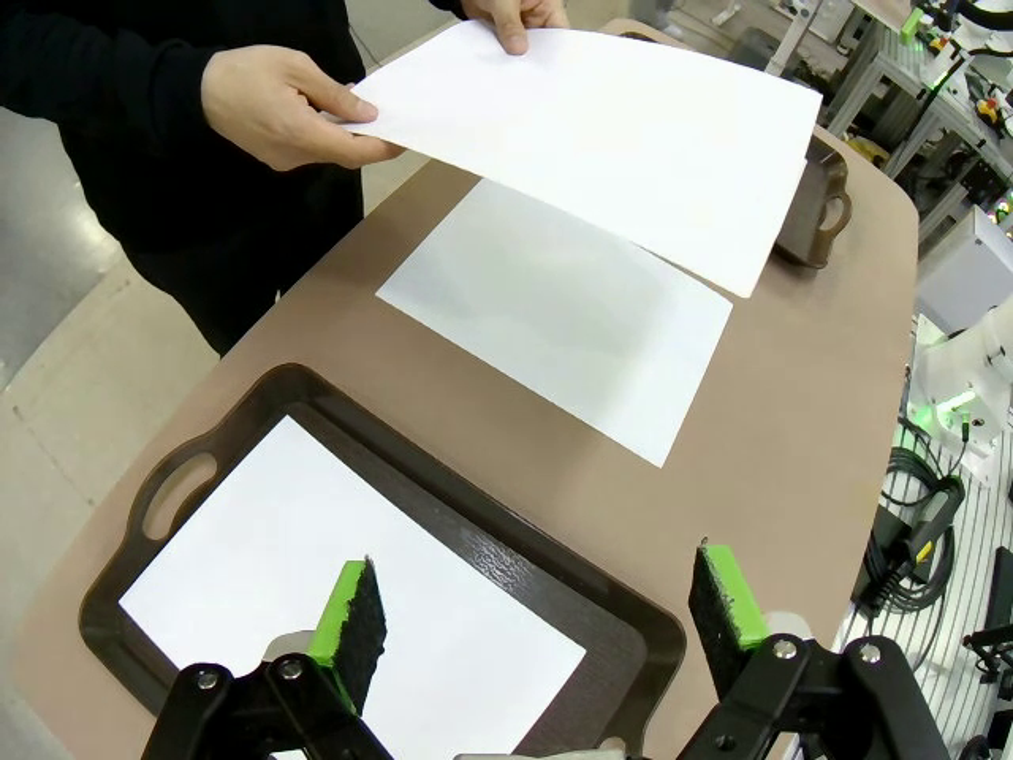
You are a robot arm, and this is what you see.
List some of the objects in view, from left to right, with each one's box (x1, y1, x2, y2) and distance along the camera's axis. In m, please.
1. dark brown tray: [79, 364, 685, 755]; 0.404 m
2. dark brown tray: [774, 135, 852, 269]; 0.666 m

